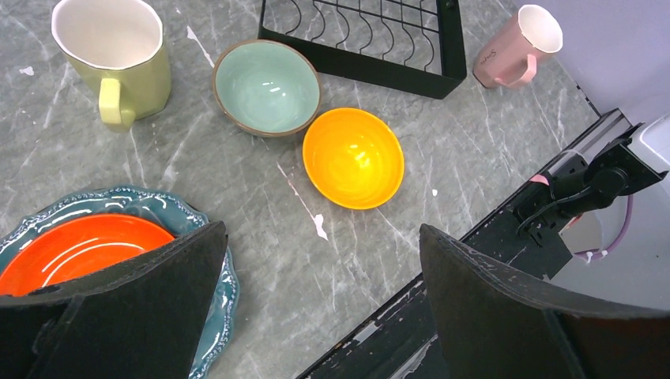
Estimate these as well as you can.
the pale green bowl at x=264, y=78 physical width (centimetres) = 11.8
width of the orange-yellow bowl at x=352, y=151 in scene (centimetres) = 12.5
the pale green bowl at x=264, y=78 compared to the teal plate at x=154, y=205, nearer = teal plate
